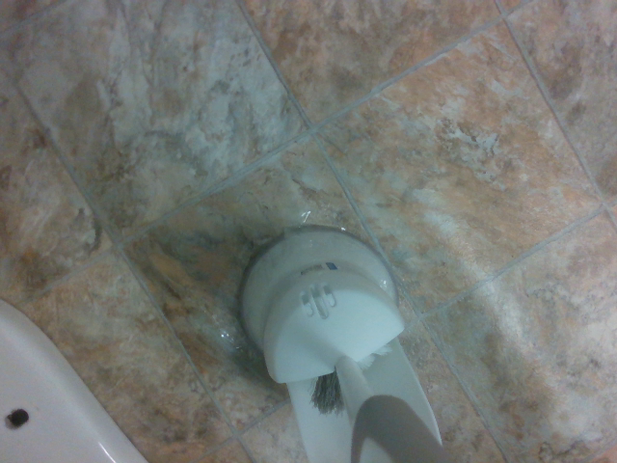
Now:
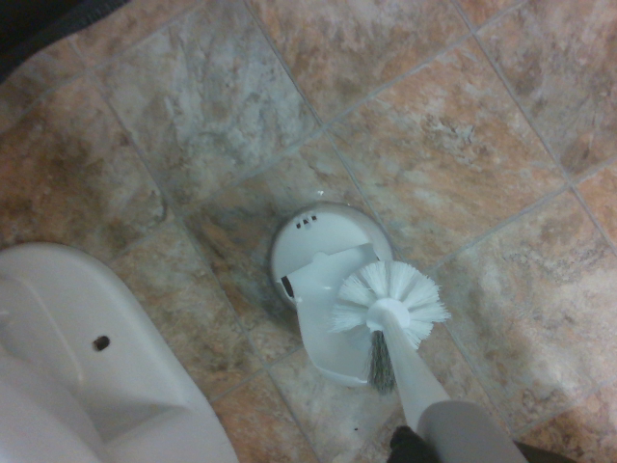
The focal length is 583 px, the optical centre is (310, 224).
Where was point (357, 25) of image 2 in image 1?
out of view
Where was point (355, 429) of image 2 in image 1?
out of view
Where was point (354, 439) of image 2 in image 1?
out of view
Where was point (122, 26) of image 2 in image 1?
out of view
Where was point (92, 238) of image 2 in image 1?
out of view
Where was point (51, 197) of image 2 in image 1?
out of view
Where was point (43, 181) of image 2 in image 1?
out of view
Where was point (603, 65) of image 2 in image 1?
out of view
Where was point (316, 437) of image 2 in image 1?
out of view
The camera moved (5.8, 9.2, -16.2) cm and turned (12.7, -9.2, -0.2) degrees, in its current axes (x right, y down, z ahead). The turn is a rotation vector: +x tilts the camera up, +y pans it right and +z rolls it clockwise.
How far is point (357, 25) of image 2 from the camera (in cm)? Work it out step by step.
Match in image 1: out of view, so can't triangulate
Depth ≈ 55.1 cm
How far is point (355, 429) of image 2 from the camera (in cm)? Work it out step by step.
Match in image 1: out of view, so can't triangulate
Depth ≈ 53.9 cm
